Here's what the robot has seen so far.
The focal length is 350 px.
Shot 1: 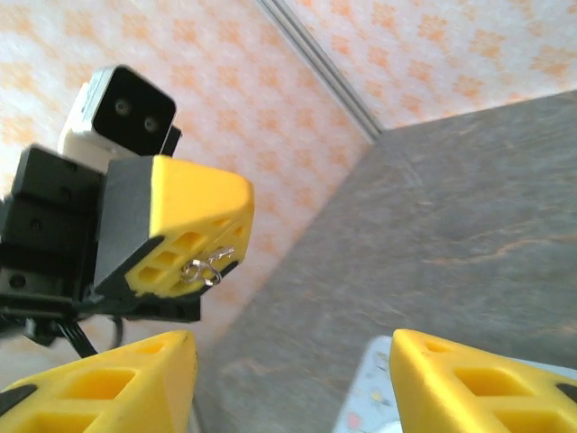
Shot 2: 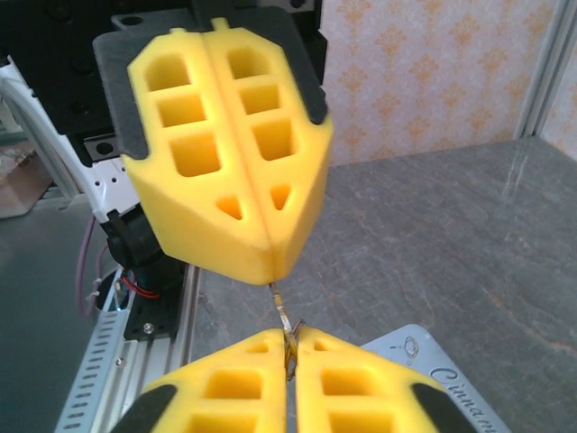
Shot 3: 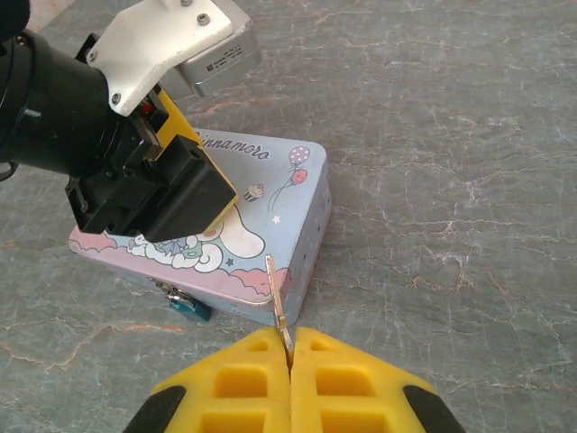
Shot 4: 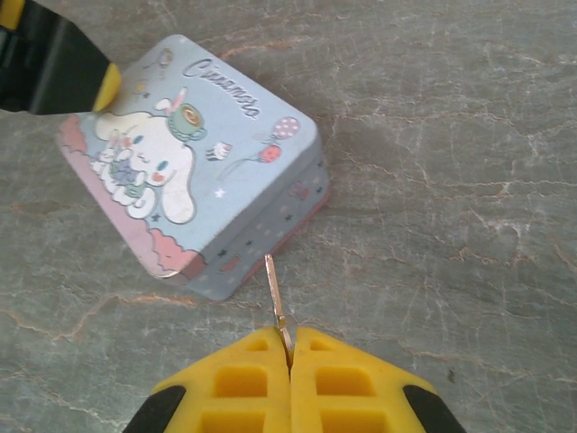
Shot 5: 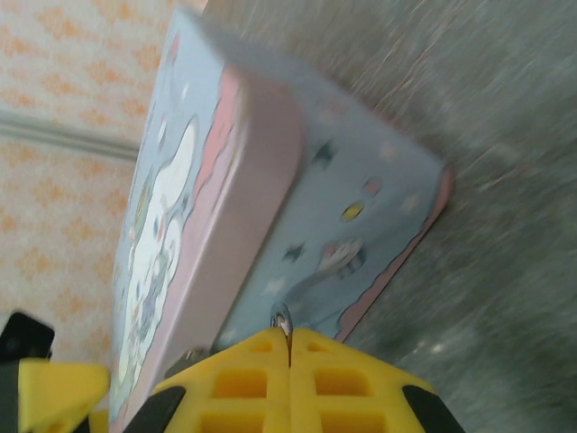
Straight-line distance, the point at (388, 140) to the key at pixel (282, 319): 6.2 centimeters.
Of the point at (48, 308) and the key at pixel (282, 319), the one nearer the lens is the key at pixel (282, 319).
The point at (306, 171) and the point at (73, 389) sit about 16.7 centimeters from each other.
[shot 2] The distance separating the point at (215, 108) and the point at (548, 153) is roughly 81.4 centimeters.
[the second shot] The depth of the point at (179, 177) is 7.7 centimeters.
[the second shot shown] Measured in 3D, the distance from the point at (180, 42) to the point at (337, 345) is 8.3 centimeters.
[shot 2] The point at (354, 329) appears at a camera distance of 43.6 centimeters.
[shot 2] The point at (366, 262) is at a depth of 52.1 centimeters.
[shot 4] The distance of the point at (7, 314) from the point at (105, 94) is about 21.1 centimeters.
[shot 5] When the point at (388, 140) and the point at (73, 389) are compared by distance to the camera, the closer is the point at (388, 140).
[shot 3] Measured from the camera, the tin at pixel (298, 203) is 24.0 centimeters away.
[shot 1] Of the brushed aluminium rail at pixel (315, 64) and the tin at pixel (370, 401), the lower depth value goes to the tin.
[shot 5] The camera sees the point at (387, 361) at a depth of 12.6 centimeters.
